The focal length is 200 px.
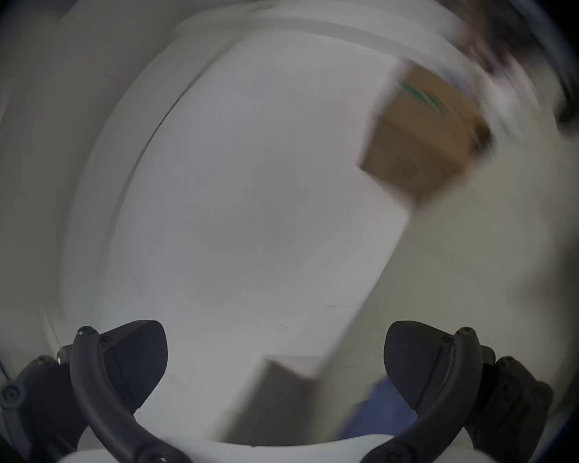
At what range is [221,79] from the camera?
1.549 m

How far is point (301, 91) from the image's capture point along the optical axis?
136.2cm

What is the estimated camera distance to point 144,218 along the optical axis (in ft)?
5.528

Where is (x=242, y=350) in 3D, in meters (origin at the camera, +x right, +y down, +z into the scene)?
(-0.365, 0.976, 1.378)

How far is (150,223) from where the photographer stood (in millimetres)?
1656

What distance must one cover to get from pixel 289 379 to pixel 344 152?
5.156ft

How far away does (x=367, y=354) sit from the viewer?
75.8 centimetres

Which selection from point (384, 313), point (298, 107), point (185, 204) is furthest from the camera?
point (185, 204)

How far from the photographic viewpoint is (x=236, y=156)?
1.460 meters

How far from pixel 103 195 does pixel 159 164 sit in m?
1.111

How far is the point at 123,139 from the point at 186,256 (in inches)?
65.50

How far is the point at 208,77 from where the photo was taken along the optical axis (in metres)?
1.594

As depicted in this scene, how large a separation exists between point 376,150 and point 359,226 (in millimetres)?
498

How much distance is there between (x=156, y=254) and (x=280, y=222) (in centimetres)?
129.1

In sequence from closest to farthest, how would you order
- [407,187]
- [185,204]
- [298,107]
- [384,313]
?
[384,313] < [407,187] < [298,107] < [185,204]

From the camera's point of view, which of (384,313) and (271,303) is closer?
(384,313)

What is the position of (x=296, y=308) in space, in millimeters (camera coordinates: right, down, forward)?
(55, 541, 1308)

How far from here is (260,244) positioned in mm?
1386

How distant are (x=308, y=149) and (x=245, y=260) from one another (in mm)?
935

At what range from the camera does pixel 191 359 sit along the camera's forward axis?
148.9 centimetres

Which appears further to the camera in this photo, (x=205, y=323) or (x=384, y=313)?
(x=205, y=323)

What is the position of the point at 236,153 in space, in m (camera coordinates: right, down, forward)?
(-0.423, -0.638, 1.462)

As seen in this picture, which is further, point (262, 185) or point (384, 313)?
point (262, 185)
